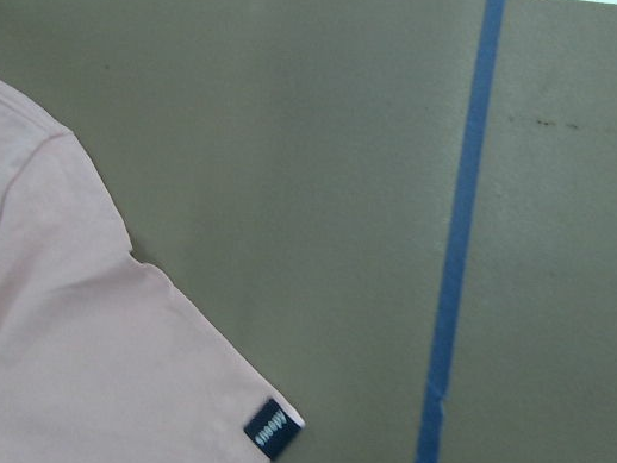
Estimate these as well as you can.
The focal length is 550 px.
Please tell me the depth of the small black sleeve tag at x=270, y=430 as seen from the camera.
roughly 25.0cm

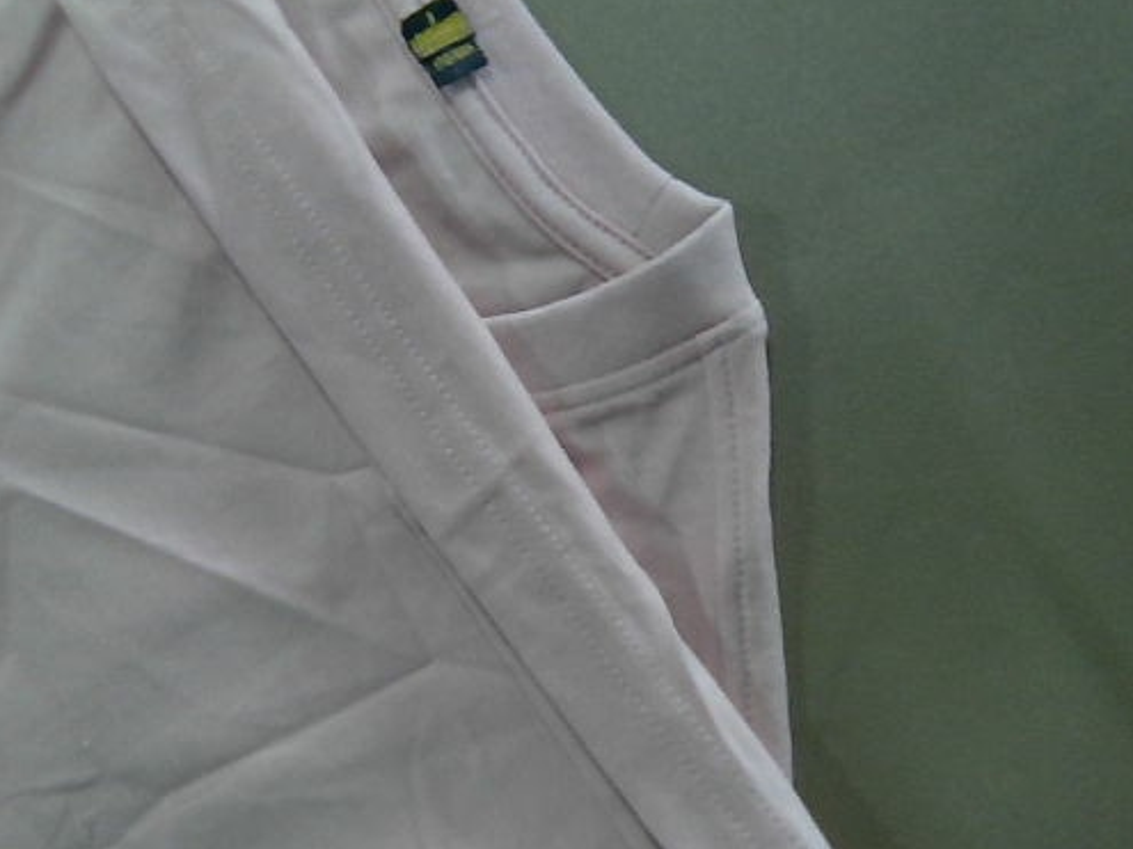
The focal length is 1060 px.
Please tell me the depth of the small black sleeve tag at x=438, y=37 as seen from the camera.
roughly 20.7cm

